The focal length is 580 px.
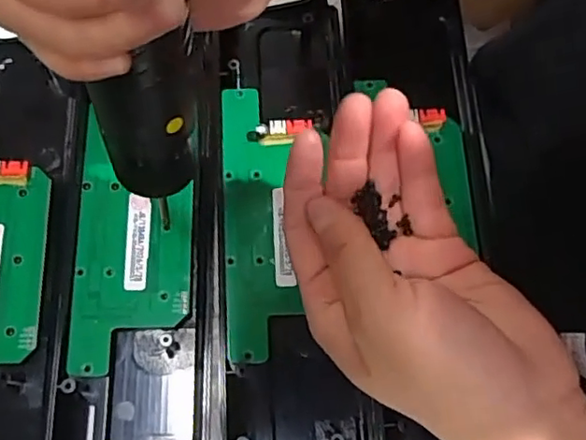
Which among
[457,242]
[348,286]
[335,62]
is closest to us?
[348,286]

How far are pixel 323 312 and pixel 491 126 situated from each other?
0.177m

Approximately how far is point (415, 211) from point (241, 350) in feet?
0.332

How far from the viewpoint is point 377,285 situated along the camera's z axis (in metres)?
0.201

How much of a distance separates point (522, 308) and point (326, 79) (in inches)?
6.78

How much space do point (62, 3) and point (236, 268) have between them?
16.6 cm

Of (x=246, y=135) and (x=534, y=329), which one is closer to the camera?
(x=534, y=329)

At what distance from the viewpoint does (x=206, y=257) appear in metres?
0.279

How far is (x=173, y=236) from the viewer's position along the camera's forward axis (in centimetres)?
27.7

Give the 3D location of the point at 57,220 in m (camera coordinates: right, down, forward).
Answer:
(-0.115, 0.000, 0.277)

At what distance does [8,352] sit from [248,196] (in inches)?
5.24

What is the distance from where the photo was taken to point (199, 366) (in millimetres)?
267

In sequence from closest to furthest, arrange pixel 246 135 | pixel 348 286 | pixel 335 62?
pixel 348 286
pixel 246 135
pixel 335 62

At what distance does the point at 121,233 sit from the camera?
0.275m

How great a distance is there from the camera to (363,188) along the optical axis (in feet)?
0.763

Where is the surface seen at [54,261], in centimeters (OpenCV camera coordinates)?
(-11.4, 2.0, 27.0)

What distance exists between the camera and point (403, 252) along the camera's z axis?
23.0 cm

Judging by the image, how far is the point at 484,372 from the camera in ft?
0.602

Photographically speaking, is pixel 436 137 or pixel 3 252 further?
pixel 436 137

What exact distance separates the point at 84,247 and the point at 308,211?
11.6 centimetres

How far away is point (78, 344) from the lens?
256mm

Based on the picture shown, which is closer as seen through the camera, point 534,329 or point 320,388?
point 534,329

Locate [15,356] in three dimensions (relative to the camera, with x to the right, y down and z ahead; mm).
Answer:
(-126, 62, 253)
